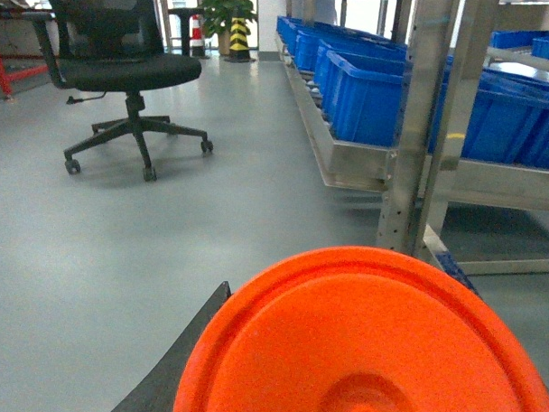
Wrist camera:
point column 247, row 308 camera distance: 7.2cm
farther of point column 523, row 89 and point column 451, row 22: point column 523, row 89
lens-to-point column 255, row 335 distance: 7.1cm
